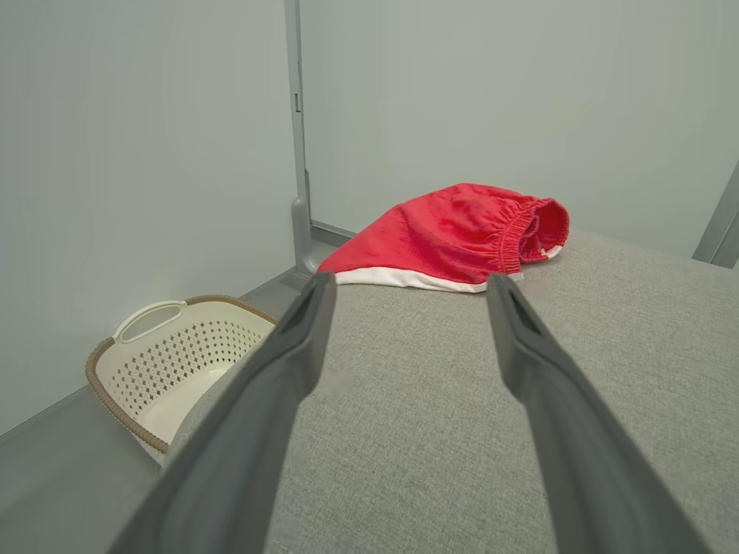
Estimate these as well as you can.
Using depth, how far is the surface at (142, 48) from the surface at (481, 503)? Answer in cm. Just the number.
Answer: 64
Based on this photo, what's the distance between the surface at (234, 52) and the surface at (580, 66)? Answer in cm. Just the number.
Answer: 61
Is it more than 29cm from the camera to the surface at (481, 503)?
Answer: No.
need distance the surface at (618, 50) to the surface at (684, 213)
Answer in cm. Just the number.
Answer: 33
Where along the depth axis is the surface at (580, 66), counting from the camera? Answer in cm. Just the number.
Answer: 65
